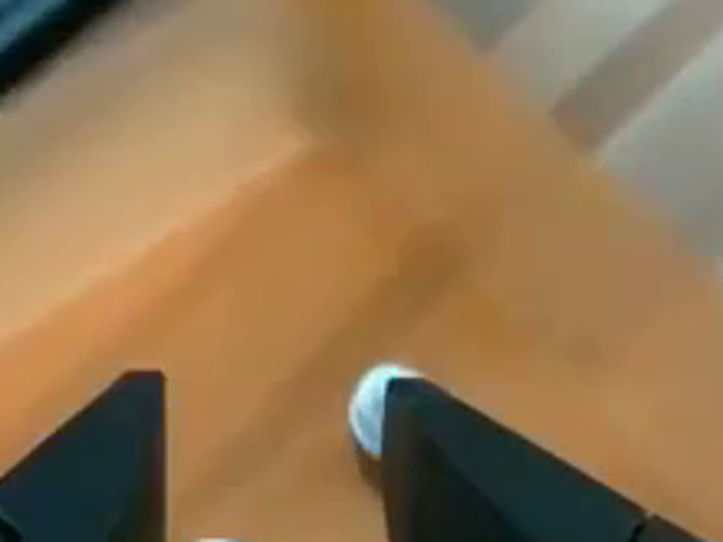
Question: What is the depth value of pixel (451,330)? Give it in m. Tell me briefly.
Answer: About 0.272 metres.

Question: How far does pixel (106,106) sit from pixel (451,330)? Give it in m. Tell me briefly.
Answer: About 0.103 metres, straight-line.

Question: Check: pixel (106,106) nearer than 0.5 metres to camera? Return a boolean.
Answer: True

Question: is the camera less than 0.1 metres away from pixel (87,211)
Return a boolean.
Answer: False

